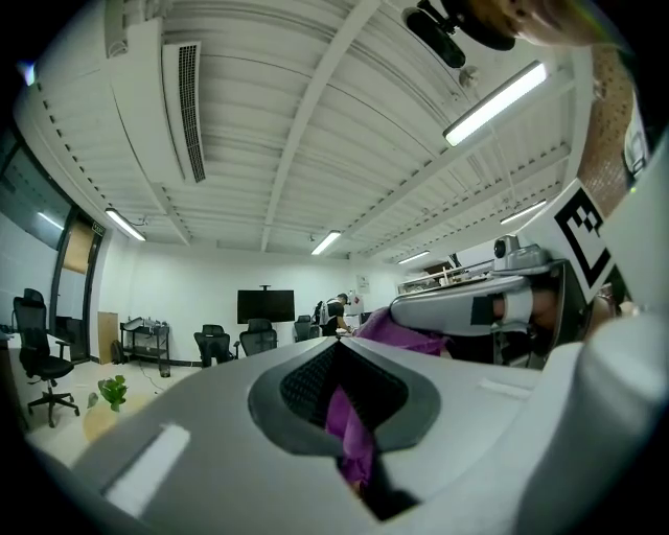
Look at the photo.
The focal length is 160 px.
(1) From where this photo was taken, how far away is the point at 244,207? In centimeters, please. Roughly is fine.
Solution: 194
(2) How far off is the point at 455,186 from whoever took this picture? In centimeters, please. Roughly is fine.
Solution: 194
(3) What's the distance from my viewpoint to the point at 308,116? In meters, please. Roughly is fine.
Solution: 1.04
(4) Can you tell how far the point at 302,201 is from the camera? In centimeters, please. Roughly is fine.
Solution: 201
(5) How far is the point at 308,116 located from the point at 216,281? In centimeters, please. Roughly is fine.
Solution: 364
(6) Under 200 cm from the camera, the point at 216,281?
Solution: No
